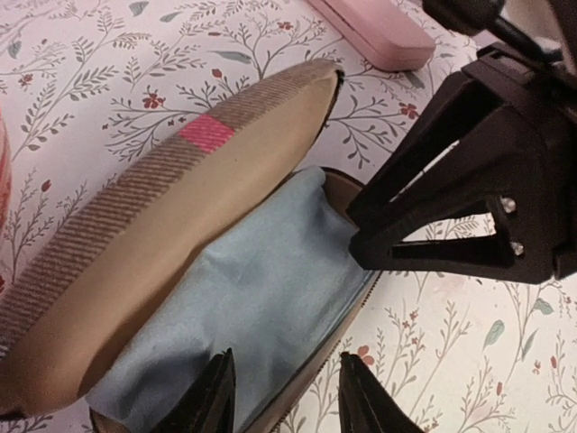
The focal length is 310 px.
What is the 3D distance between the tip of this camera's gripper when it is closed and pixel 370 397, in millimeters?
36

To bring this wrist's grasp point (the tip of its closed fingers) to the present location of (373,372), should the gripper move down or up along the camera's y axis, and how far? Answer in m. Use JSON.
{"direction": "down", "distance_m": 0.023}

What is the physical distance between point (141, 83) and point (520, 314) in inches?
11.55

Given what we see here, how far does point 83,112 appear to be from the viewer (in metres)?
0.153

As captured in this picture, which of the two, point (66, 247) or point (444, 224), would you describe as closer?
point (66, 247)

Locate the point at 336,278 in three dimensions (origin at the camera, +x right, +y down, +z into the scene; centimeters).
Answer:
(2.3, 3.0, 13.4)

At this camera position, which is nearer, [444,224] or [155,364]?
[155,364]

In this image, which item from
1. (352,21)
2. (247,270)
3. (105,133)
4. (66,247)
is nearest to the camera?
(66,247)

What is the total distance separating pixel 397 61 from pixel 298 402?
0.803ft

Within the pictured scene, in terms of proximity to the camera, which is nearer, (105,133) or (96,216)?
(96,216)

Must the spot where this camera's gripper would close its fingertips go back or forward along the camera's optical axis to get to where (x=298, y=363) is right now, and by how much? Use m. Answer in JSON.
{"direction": "forward", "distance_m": 0.021}

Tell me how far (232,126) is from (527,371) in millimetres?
224

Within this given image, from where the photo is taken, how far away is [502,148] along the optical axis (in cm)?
6.6

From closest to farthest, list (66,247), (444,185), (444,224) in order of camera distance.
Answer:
(66,247), (444,185), (444,224)

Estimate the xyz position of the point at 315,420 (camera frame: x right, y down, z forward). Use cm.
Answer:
(1.3, 9.0, 11.2)

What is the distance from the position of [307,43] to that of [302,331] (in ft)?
0.699

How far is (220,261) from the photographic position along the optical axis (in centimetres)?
11.0

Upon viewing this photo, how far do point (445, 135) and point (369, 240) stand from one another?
0.169 ft

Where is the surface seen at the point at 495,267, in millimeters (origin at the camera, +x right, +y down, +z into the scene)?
(76, 20, 93)

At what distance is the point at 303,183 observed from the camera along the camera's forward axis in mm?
134

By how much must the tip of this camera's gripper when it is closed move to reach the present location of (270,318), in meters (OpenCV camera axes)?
(-0.007, -0.008, 0.027)

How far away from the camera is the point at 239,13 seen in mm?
228

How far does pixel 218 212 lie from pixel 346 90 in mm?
149

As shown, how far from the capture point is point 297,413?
11.2 centimetres

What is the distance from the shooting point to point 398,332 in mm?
137

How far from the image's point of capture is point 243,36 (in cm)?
21.2

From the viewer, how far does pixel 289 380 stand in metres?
0.111
